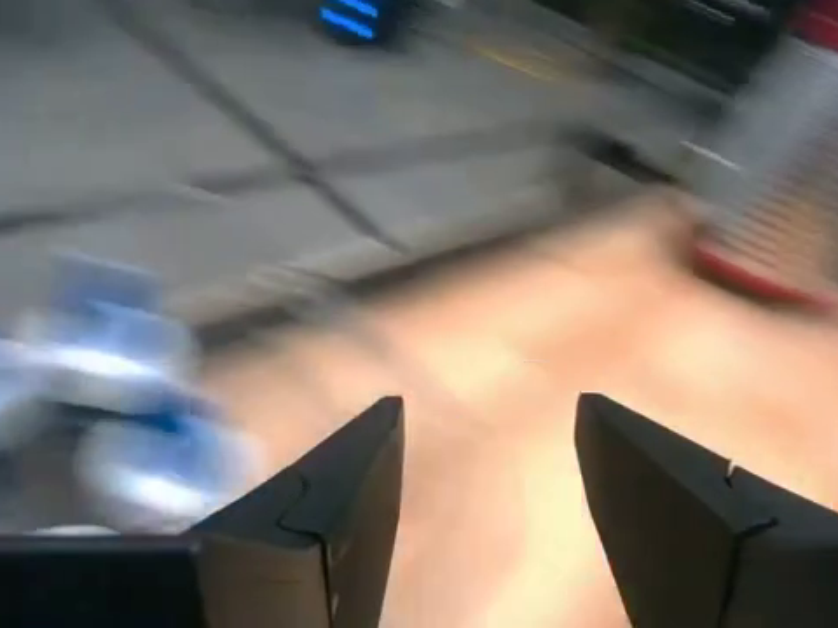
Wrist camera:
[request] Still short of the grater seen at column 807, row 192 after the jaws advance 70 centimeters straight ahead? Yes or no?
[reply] no
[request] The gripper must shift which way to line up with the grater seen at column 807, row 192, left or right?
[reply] I'm going with right.
